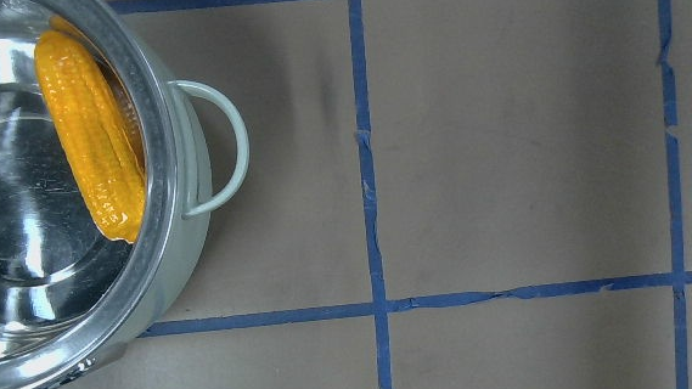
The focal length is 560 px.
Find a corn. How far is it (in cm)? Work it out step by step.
Pixel: (93, 130)
Opposite edges: (63, 147), (127, 122)
Size in the image = √((127 − 63)² + (147 − 122)²) = 69 px
Real size ≈ 3.9 cm
Depth = focal length × real size ÷ size in the image = 560 × 3.9 ÷ 69 = 31.7 cm
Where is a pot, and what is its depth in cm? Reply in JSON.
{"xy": [28, 300], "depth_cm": 38.6}
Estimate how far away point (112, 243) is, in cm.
39.4
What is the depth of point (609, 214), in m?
0.43
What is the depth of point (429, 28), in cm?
41.7
